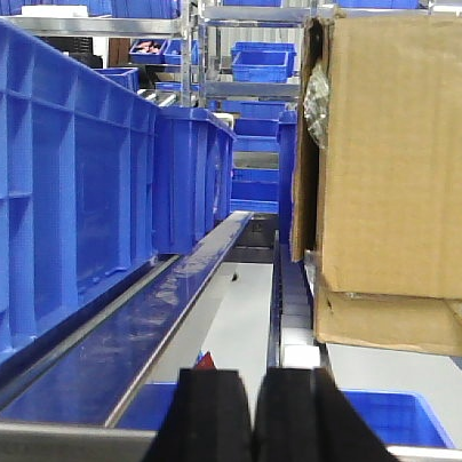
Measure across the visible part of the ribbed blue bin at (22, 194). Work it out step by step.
True span ≈ 16.0 cm
Opposite edges: (22, 32), (22, 345)
Apparent span = 345 - 32 = 313 px
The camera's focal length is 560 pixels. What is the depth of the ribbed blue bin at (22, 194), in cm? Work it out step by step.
Depth = focal length * true span / apparent span = 560 * 16.0 / 313 = 28.6 cm
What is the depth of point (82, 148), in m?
0.39
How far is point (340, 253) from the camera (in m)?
0.34
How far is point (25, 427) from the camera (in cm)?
19.4
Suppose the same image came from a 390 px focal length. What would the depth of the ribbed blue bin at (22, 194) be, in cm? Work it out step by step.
Depth = focal length * true span / apparent span = 390 * 16.0 / 313 = 19.9 cm
